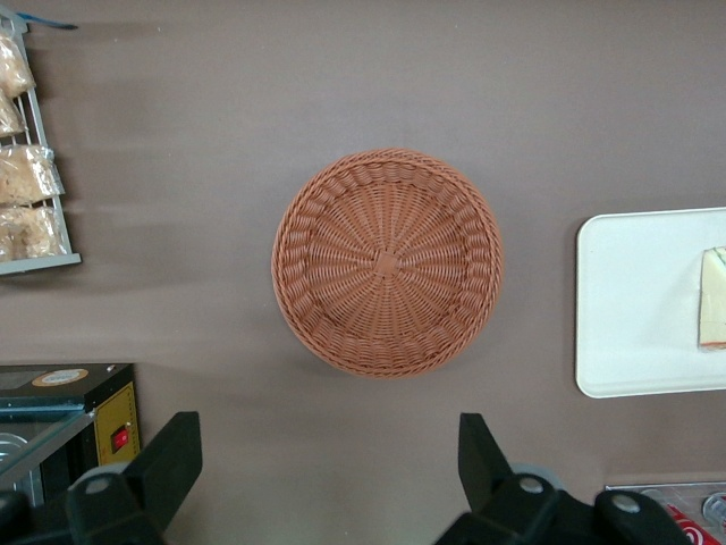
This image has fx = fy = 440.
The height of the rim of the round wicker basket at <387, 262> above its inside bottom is 4.7 cm.
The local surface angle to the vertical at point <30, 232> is 83°.
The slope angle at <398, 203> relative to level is 3°.
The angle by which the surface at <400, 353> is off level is 48°.
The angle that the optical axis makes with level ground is 83°.
